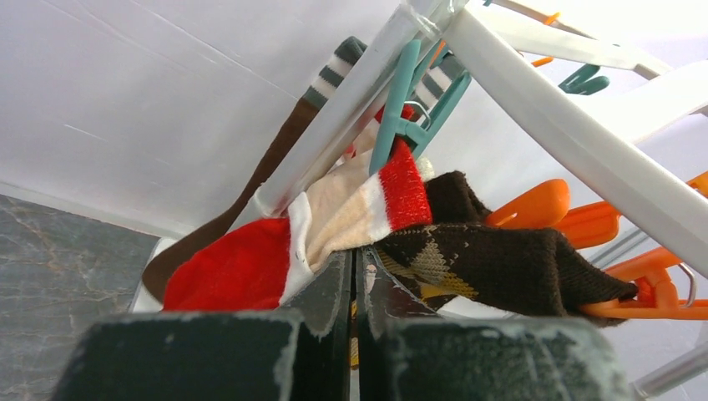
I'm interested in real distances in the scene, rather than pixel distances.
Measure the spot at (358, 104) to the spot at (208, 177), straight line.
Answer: ~13.3 inches
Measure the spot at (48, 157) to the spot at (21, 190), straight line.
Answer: ~1.8 inches
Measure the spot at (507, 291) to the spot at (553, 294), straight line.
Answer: ~0.5 inches
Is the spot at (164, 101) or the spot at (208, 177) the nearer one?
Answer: the spot at (164, 101)
